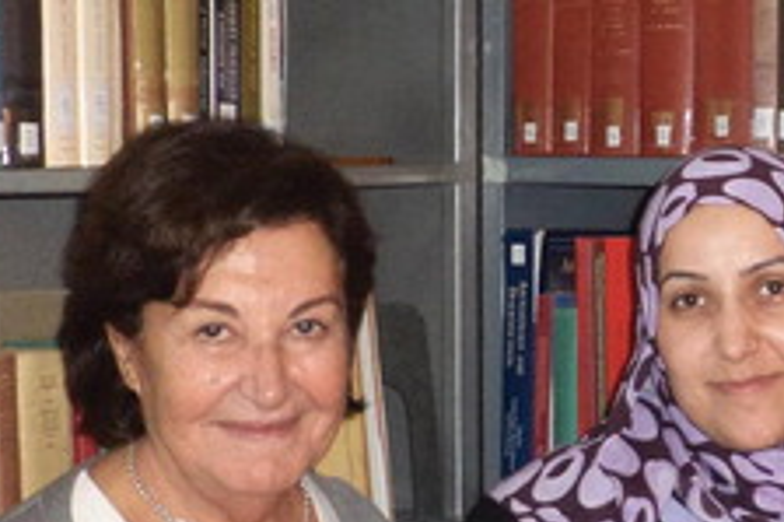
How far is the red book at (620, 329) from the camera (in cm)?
298.6
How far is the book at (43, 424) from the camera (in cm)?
251.4
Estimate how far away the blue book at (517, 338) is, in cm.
313.7
